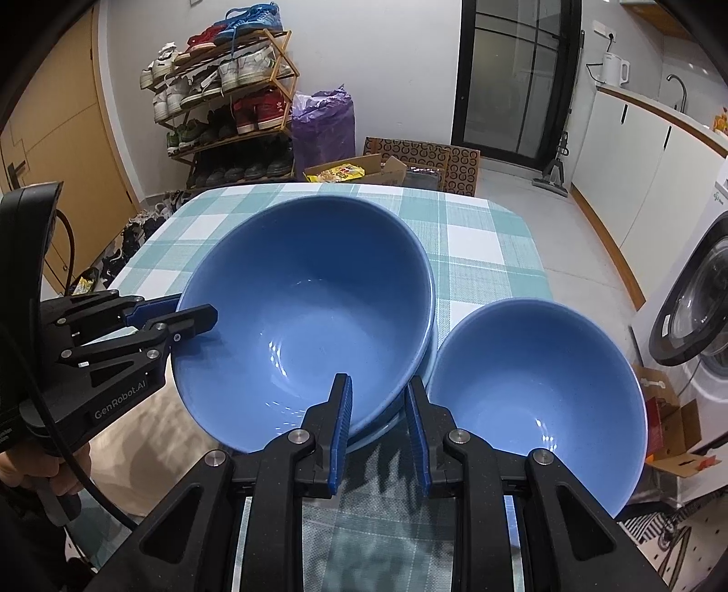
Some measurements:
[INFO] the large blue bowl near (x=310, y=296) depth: 22 centimetres
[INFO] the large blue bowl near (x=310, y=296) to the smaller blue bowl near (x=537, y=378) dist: 20 centimetres
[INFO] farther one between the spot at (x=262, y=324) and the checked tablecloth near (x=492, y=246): the checked tablecloth near (x=492, y=246)
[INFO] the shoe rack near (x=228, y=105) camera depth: 81 centimetres
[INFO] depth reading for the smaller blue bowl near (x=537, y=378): 20 centimetres
